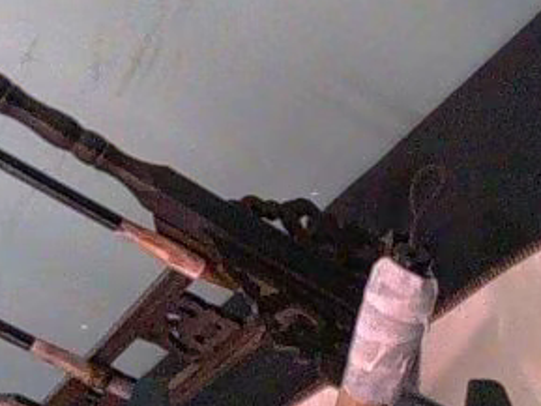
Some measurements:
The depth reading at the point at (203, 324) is 35.1 cm.
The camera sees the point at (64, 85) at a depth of 47.9 cm.
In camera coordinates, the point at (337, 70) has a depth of 43.3 cm.
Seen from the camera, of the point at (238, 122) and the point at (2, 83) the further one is the point at (238, 122).
